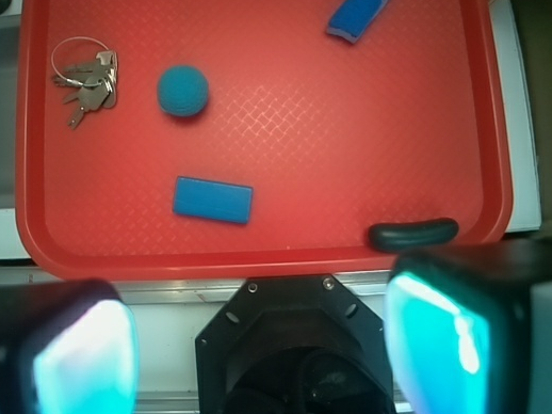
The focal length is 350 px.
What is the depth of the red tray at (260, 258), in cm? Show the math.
Real span: about 40.1 cm
Edges: (17, 110), (499, 92)
Span in the image = sqrt((499 - 17)^2 + (110 - 92)^2) = 482 px
Distance from the camera = focal length * real span / span in the image = 350 * 40.1 / 482 = 29.1 cm
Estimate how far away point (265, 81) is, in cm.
29.7
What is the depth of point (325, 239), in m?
0.287
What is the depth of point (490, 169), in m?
0.286
